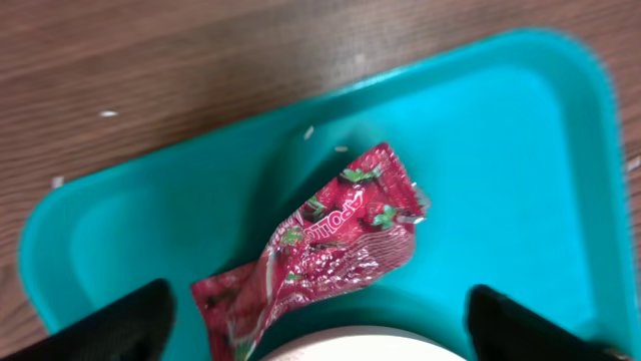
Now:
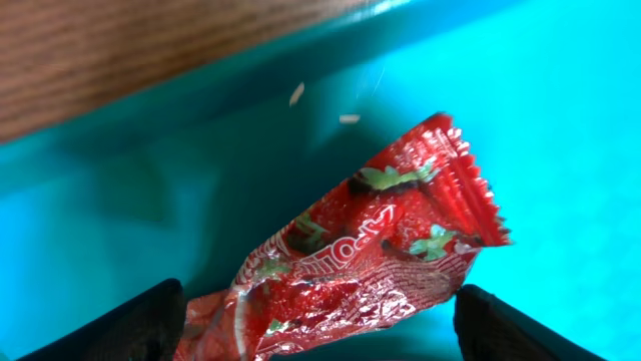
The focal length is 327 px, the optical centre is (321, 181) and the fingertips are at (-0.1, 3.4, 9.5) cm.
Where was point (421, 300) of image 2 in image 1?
[386, 264]
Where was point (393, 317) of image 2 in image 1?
[369, 277]
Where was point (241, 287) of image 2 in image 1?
[272, 247]
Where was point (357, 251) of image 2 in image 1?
[342, 221]
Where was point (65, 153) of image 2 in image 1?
[157, 170]
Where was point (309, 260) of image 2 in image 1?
[315, 227]
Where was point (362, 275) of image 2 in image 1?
[347, 243]
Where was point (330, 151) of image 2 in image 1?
[326, 169]
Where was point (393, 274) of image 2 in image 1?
[367, 244]
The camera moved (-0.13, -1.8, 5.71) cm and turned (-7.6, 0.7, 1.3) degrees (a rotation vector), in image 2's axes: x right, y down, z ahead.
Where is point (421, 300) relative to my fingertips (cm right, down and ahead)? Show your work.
Same point in image 1: (386, 264)
Lens distortion: small
With the camera's turn undone = (386, 264) rotated by (7.6, -0.7, -1.3) degrees = (382, 218)
Disparity in y = 218 − 300 = -82 px
Pixels from centre = 218 − 181 = 37 px
Depth = (focal length × move down − pixels from centre × move ahead) / disparity = (327 × (-1.8) − 37 × 5.71) / (-82) = (-588.6 − 211.27) / (-82) = -799.87 / (-82) = 9.8 cm
Right of the camera = (x − centre x) × depth / focal length = (421 − 321) × 9.8 / 327 = 3.0 cm
Down from the camera = (y − centre y) × depth / focal length = (300 − 181) × 9.8 / 327 = 3.6 cm
Offset = (right, down, depth) − fingertips = (3.0, 3.6, 9.8) − (-0.1, 3.4, 9.5) = (3.1, 0.2, 0.3) cm
Between the fingers? maybe
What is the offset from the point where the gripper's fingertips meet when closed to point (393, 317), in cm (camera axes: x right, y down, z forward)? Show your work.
Same point in image 1: (369, 277)
Lens distortion: small
With the camera's turn undone = (369, 277) rotated by (7.6, -0.7, -1.3) degrees = (365, 230)
Disparity in y = 230 − 317 = -87 px
Pixels from centre = 230 − 181 = 49 px
Depth = (focal length × move down − pixels from centre × move ahead) / disparity = (327 × (-1.8) − 49 × 5.71) / (-87) = (-588.6 − 279.79) / (-87) = -868.39 / (-87) = 10.0 cm
Right of the camera = (x − centre x) × depth / focal length = (393 − 321) × 10.0 / 327 = 2.2 cm
Down from the camera = (y − centre y) × depth / focal length = (317 − 181) × 10.0 / 327 = 4.2 cm
Offset = (right, down, depth) − fingertips = (2.2, 4.2, 10.0) − (-0.1, 3.4, 9.5) = (2.3, 0.8, 0.5) cm
Between the fingers? maybe
